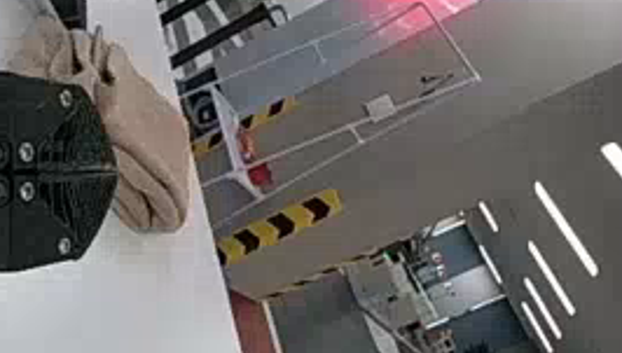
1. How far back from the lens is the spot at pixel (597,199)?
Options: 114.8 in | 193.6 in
193.6 in
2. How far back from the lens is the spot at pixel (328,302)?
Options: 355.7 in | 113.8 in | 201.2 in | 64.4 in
201.2 in
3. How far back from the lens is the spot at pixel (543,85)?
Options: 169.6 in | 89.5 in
89.5 in
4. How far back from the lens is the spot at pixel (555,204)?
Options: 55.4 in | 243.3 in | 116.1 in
243.3 in
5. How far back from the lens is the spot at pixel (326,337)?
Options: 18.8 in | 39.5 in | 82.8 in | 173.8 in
173.8 in
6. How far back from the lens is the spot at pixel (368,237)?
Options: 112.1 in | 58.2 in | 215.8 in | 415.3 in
112.1 in
